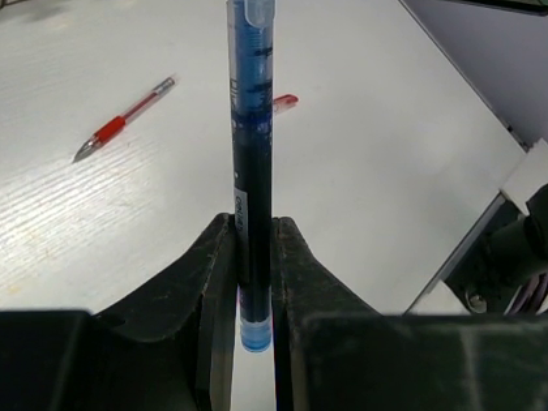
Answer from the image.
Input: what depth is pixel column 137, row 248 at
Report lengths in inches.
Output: I'd say 15.5 in.
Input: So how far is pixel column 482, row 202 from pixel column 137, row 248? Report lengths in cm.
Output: Close to 44.5 cm.
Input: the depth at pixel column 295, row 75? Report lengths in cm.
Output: About 56.9 cm.
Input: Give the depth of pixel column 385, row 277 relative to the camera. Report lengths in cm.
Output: 50.9 cm from the camera.
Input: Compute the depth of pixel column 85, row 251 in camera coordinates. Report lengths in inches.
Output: Approximately 14.7 in.
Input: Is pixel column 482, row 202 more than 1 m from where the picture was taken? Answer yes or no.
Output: no
